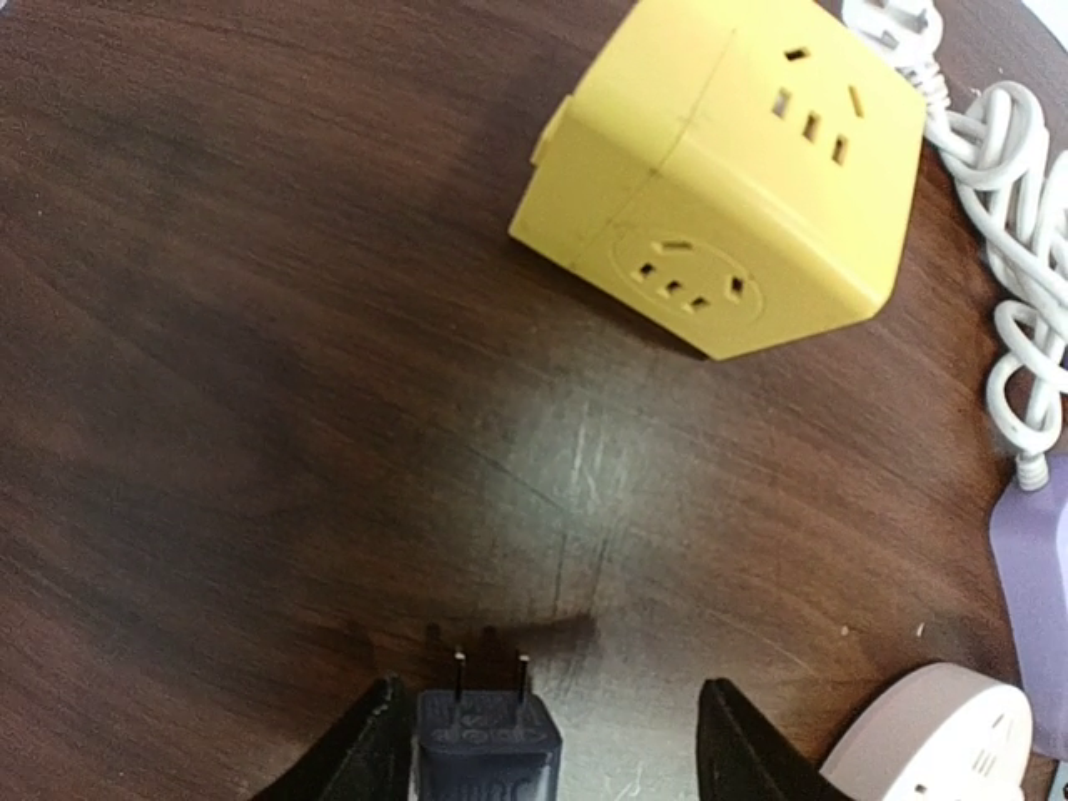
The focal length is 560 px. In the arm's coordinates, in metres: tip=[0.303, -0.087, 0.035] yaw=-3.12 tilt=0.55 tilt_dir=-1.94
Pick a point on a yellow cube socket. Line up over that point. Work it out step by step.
Yellow cube socket: at (725, 179)
Where the gripper would land: (524, 657)
Gap right in the image: about 0.017 m
Gap up in the image: about 0.086 m
Image right, in the arm's axes = (cos(yaw), sin(yaw)) = (cos(-3.12), sin(-3.12)) = (-1.000, -0.022)
Image up, in the arm's axes = (-sin(yaw), cos(yaw)) = (0.022, -1.000)
Move = gap right * image right + gap up * image up = 0.017 * (-1.000, -0.022) + 0.086 * (0.022, -1.000) = (-0.015, -0.086) m
Target = tip + move = (0.303, -0.087) + (-0.015, -0.086) = (0.288, -0.173) m
Length of the move = sqrt((-0.015)^2 + (-0.086)^2) = 0.087 m
Already lined up (within 0.02 m)? 0.087 >= 0.02, so no
